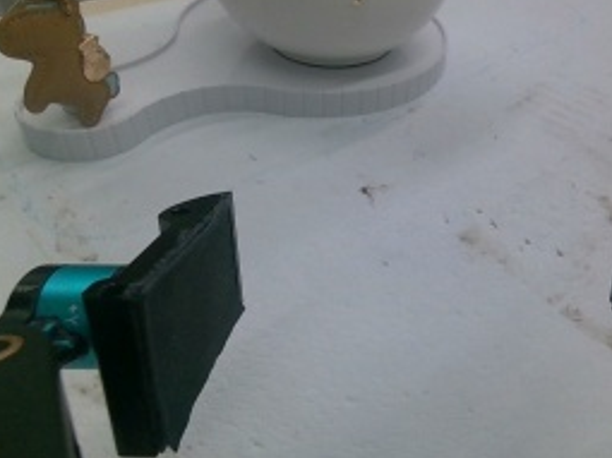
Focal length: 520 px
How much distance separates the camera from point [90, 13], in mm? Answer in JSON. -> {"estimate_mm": 411}
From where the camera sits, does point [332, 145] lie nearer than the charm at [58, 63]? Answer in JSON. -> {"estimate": false}
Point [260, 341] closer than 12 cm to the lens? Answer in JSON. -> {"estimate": false}
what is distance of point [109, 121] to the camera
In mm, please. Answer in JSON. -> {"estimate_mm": 255}
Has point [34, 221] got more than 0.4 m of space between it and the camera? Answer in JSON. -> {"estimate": false}
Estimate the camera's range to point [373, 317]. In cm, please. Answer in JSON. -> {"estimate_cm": 18.7}
